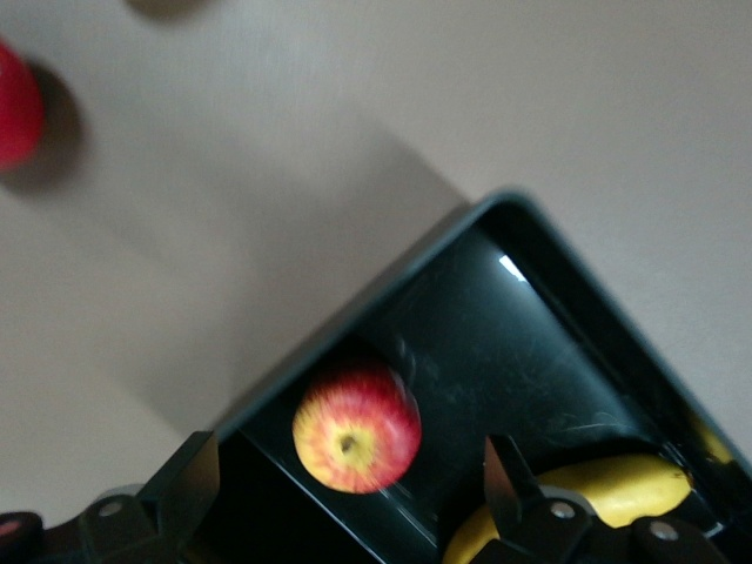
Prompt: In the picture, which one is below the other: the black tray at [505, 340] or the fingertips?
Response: the fingertips

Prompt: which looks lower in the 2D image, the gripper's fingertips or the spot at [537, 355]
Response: the gripper's fingertips

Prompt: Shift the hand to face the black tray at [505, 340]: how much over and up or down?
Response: 9.2 centimetres to the right, 1.6 centimetres up

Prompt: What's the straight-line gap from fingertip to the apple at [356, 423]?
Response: about 7.7 centimetres

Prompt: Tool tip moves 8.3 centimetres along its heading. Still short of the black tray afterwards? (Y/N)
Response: Y

